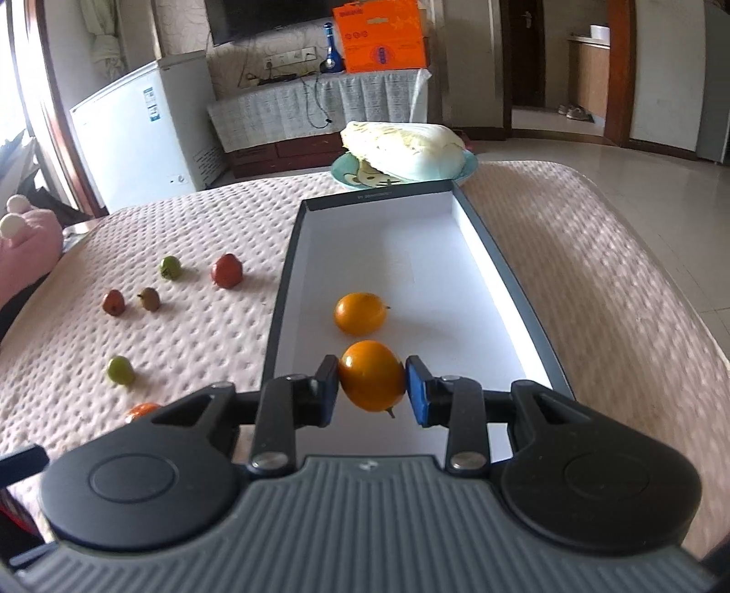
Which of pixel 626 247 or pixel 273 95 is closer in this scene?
pixel 626 247

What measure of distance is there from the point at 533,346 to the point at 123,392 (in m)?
0.344

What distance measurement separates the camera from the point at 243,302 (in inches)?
12.53

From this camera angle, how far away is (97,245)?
49.1 centimetres

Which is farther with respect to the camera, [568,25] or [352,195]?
[568,25]

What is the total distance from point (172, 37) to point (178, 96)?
2.559 feet

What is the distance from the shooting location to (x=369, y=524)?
0.041 metres

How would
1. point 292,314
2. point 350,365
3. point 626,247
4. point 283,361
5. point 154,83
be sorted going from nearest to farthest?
point 350,365 < point 283,361 < point 292,314 < point 626,247 < point 154,83

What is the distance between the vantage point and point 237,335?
0.937 feet

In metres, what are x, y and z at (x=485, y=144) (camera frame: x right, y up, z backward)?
(0.733, 0.864, -1.951)

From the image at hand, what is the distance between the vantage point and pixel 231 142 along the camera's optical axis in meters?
1.771

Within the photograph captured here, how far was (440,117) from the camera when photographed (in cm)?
189.9

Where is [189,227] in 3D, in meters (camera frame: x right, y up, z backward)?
(-0.278, 0.081, -0.467)

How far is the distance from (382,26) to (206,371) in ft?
5.460

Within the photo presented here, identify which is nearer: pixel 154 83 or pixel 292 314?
pixel 292 314

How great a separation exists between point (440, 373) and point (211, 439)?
188 mm

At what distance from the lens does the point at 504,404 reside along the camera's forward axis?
0.281ft

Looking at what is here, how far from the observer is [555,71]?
250.1 centimetres

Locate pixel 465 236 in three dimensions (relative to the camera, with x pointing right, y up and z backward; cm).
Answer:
(10.0, 4.6, -34.3)

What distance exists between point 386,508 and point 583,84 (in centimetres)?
354.9

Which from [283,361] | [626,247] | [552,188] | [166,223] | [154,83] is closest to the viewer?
[283,361]

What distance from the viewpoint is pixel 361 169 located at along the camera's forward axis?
49.9 cm

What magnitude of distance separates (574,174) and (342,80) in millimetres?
1408
